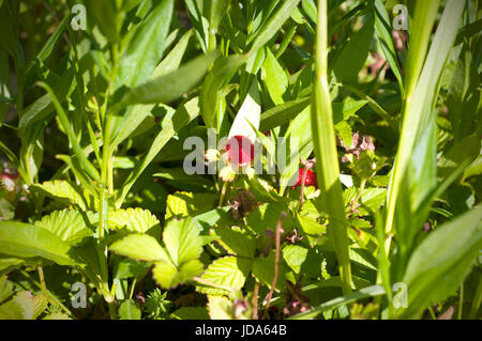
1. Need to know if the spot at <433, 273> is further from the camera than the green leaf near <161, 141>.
No
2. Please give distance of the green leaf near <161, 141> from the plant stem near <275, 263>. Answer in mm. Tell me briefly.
Approximately 75 millimetres.
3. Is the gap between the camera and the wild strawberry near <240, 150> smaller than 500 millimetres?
Yes
